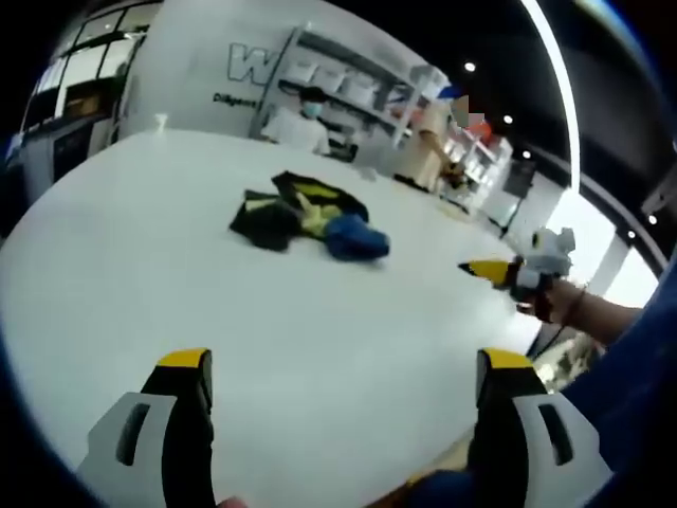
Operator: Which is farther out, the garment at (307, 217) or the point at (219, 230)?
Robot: The garment at (307, 217)
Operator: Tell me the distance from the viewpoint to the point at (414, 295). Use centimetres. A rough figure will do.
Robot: 34 cm
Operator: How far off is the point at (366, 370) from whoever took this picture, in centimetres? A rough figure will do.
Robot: 20 cm
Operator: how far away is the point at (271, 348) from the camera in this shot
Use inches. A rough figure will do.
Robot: 7 in
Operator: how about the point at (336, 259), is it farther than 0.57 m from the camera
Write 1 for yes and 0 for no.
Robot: 0
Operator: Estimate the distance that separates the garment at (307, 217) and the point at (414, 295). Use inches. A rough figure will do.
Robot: 8 in
